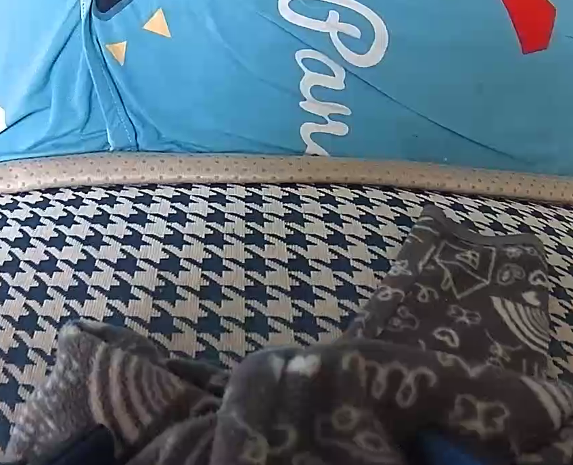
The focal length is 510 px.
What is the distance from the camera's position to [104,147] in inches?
14.39

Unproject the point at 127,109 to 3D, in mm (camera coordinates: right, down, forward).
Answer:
(-117, -95, 358)

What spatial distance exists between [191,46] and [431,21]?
0.185 m

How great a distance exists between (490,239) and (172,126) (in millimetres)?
237

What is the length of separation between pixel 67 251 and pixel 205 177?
11.2 cm

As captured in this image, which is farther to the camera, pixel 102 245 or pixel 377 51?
pixel 377 51

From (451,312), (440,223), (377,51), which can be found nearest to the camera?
(451,312)

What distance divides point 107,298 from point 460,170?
0.283m

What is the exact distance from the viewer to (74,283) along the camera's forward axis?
0.269 meters

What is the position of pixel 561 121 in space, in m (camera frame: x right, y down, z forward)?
(0.246, -0.109, 0.402)

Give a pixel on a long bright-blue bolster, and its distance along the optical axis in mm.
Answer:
(227,69), 357 mm

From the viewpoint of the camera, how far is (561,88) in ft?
1.292

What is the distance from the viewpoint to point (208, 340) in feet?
0.813

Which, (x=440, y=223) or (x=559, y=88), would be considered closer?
(x=440, y=223)

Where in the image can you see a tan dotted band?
(255, 169)

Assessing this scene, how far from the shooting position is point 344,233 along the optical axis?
1.054 feet

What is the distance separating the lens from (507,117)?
39.7 centimetres

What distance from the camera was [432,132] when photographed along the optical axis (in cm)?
39.5

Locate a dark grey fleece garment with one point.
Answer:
(323, 434)

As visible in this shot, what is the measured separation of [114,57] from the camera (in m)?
0.340
